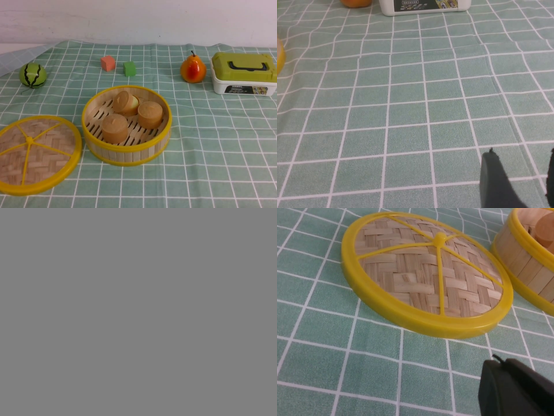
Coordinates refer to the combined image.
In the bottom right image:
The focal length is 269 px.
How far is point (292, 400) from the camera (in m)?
0.194
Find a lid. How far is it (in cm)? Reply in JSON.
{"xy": [429, 272], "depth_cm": 29.8}
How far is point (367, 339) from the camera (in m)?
0.248
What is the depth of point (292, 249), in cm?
30.6
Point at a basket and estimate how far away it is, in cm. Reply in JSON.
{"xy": [531, 275], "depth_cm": 34.9}
